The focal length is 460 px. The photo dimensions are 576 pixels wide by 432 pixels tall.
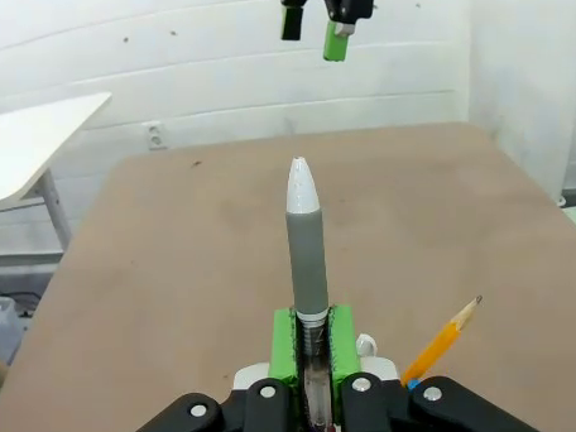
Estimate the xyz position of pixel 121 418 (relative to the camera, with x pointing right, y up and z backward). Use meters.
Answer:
(-0.124, -0.151, -0.304)

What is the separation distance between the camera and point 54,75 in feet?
4.87

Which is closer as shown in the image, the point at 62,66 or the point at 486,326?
the point at 486,326

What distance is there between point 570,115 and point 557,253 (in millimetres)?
1501

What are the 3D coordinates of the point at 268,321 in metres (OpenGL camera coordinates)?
(-0.017, -0.090, -0.383)

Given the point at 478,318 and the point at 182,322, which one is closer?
the point at 478,318

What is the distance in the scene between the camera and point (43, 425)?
29.6cm

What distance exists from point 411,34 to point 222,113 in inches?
28.07

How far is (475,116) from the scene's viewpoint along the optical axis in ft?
5.22

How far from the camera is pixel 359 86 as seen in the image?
154.3 cm

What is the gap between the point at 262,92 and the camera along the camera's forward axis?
1.56 meters

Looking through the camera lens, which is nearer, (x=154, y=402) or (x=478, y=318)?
(x=154, y=402)

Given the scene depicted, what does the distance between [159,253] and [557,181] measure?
5.969ft

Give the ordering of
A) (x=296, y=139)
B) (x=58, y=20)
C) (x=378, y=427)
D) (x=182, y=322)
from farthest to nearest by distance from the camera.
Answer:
(x=58, y=20)
(x=296, y=139)
(x=182, y=322)
(x=378, y=427)

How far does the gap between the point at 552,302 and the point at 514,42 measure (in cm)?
139.4

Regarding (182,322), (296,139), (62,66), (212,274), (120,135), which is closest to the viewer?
(182,322)

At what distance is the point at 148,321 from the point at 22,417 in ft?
0.47

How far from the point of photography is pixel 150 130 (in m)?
1.62

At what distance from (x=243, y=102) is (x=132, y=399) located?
1.37 metres

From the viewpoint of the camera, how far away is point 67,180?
5.630 feet

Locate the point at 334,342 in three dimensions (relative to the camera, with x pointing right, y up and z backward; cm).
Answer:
(1.3, -3.5, -12.4)

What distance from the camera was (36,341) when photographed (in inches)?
14.71

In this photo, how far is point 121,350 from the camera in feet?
1.19
